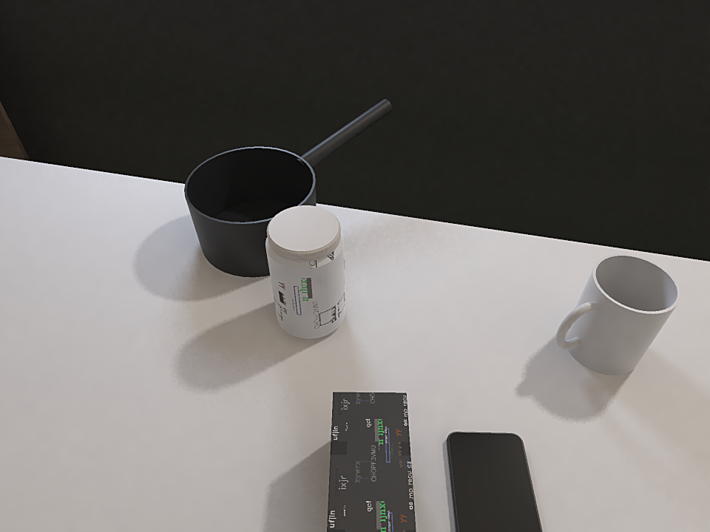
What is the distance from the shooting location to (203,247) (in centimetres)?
70.4

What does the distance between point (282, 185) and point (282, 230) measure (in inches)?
9.95

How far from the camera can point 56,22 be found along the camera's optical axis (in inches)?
40.74

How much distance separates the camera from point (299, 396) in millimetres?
569

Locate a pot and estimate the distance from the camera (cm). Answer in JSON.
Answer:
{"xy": [257, 195], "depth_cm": 80.0}

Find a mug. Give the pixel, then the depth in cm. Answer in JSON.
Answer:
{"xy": [615, 324], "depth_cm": 53.7}

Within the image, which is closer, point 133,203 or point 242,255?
point 242,255

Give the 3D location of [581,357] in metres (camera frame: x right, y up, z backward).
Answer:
(0.257, -0.104, -0.594)

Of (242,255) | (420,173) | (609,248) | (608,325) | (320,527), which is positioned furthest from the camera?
(420,173)

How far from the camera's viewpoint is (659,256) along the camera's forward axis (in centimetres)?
72.7

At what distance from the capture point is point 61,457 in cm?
52.0

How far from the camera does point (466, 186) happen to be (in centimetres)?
108.3

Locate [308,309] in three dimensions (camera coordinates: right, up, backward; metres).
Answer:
(-0.051, -0.048, -0.579)

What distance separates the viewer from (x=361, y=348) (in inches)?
24.19

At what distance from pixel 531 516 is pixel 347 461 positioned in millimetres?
184

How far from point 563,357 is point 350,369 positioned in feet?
0.810

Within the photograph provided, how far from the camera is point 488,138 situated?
99.7 centimetres

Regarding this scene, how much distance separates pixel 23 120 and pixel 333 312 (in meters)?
1.065

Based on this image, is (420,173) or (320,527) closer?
(320,527)
